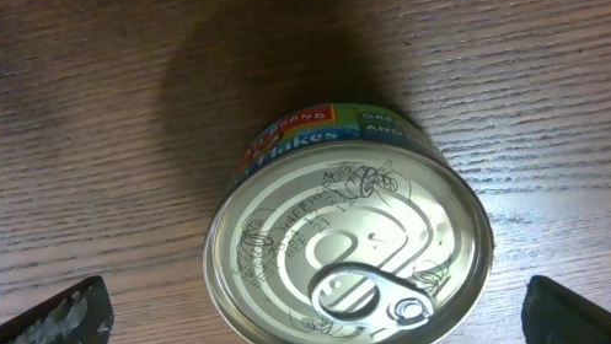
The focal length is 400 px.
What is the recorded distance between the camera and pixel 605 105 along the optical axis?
0.396 feet

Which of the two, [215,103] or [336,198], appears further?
[215,103]

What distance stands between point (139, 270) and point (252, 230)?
0.234 feet

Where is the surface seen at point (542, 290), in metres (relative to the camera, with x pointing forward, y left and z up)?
(0.082, -0.050, -0.025)

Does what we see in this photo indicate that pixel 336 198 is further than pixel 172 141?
No

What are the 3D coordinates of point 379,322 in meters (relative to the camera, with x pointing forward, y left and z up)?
(0.115, -0.021, -0.043)

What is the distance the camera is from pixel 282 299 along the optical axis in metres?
0.113

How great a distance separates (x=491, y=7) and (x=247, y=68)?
71mm

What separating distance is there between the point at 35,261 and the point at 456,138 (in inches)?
6.04

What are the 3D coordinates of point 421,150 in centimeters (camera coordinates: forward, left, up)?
(9.4, -2.8, 0.5)

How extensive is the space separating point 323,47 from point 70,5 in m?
0.069

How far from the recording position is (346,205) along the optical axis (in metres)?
0.099

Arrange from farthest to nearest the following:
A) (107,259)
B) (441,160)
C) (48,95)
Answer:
(107,259) → (48,95) → (441,160)

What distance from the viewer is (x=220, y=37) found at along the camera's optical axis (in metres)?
0.111

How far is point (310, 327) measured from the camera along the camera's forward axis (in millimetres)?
117

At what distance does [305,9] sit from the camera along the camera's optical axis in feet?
0.352

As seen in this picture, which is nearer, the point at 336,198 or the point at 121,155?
the point at 336,198

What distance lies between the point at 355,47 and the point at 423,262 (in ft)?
0.205

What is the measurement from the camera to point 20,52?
11.3 cm

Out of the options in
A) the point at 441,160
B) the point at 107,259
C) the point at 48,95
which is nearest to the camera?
the point at 441,160

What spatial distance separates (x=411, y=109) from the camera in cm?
12.1

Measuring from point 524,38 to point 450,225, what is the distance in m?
0.059

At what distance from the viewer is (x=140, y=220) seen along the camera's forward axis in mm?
140
